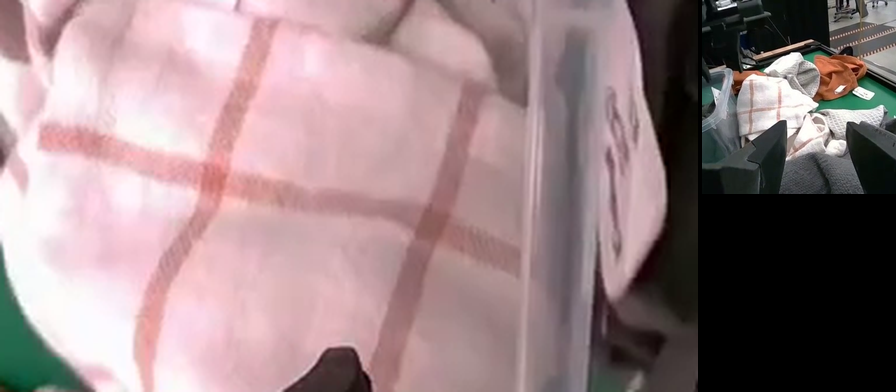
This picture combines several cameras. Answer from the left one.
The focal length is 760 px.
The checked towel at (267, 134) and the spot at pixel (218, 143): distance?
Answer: Measured point to point, the checked towel at (267, 134) and the spot at pixel (218, 143) are 1.2 cm apart.
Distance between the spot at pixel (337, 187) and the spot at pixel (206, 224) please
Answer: The segment joining the spot at pixel (337, 187) and the spot at pixel (206, 224) has a length of 3.1 cm.
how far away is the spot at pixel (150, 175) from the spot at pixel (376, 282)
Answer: A string stretched from the spot at pixel (376, 282) to the spot at pixel (150, 175) would measure 6.1 cm.
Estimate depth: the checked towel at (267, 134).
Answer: The image puts the checked towel at (267, 134) at a depth of 18.6 cm.
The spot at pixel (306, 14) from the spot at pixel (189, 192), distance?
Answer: Going straight from the spot at pixel (306, 14) to the spot at pixel (189, 192) covers 5.2 cm.
